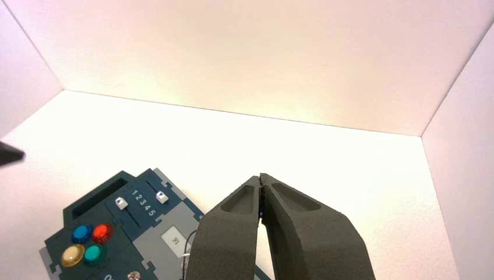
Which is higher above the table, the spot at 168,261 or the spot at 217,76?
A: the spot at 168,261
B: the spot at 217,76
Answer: B
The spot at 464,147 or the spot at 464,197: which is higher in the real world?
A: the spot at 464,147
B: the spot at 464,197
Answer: A
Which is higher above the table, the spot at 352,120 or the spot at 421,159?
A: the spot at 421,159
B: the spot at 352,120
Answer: B
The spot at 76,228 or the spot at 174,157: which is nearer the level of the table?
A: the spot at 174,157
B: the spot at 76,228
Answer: A
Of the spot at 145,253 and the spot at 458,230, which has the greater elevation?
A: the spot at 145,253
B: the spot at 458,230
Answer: A
